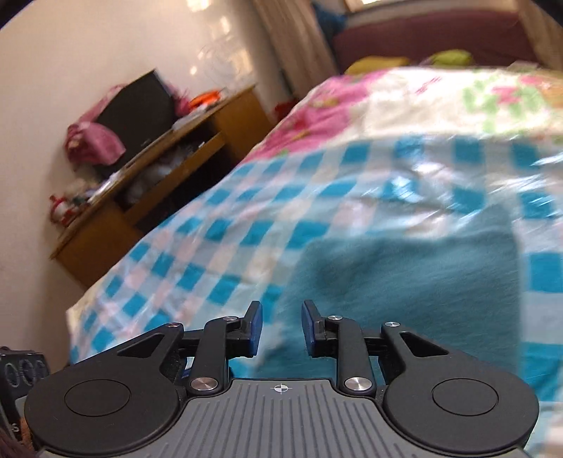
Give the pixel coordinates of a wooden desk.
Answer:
(148, 183)

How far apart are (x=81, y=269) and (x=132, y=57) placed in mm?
1327

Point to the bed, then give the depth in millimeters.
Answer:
[422, 94], 598 millimeters

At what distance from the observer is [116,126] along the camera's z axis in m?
1.112

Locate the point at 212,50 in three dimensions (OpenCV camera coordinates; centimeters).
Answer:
(-53.3, -146.0, 153.9)

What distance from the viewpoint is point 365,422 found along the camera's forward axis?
4.4cm

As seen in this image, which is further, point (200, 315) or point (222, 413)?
point (200, 315)

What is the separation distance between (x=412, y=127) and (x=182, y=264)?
58.5cm

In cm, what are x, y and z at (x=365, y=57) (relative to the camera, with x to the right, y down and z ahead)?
(64.9, -146.3, 160.7)

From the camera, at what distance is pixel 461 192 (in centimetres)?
31.6

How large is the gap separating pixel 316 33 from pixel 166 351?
7.656 ft

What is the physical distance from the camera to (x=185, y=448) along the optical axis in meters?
0.037

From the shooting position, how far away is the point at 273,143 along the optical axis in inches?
31.41

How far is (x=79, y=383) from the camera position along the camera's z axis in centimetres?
4.6

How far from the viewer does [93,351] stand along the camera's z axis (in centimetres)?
41.0

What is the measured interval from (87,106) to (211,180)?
3.039 feet

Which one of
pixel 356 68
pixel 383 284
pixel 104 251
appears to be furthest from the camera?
pixel 356 68

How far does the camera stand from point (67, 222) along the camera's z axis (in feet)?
3.320

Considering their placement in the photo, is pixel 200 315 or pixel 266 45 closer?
pixel 200 315
